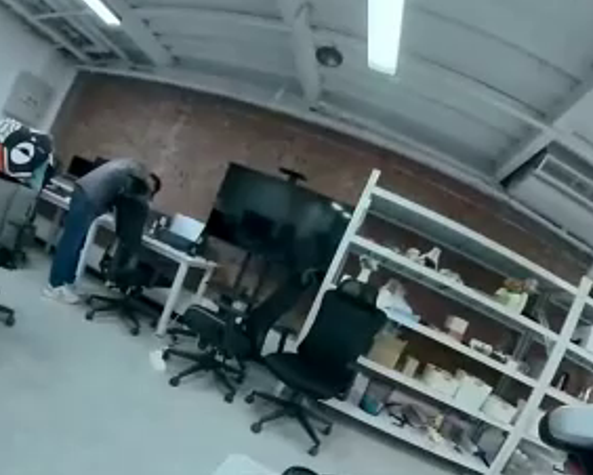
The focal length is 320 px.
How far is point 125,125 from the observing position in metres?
4.064

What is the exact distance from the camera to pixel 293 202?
115.82 inches

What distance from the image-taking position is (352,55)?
2.842m

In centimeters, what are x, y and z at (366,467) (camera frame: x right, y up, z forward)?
(48.3, -155.6, 176.4)

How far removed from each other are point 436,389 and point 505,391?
1.031 meters

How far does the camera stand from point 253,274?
3170 mm

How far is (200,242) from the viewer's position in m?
3.314

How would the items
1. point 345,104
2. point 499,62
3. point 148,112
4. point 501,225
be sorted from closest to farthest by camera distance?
point 499,62
point 501,225
point 345,104
point 148,112

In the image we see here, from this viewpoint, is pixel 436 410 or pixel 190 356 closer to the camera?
pixel 190 356

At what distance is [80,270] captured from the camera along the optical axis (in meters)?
3.010

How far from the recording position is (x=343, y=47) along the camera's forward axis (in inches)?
108.93

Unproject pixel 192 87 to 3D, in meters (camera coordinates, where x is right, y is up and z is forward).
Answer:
(-1.277, 1.906, 3.904)

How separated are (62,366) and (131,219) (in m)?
1.291

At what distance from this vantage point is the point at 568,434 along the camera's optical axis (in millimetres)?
131

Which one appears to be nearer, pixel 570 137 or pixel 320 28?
pixel 570 137

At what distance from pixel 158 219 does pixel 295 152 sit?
1.681m

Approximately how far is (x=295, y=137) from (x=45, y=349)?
305.5 centimetres

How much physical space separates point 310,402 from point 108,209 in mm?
2480

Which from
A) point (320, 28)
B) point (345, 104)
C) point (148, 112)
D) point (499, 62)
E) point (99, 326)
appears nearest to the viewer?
point (499, 62)

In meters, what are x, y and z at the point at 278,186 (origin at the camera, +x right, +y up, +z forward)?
(-0.165, 0.478, 2.999)

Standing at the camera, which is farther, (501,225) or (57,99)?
(57,99)

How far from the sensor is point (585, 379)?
243.0 cm

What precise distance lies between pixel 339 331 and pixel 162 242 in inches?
72.34
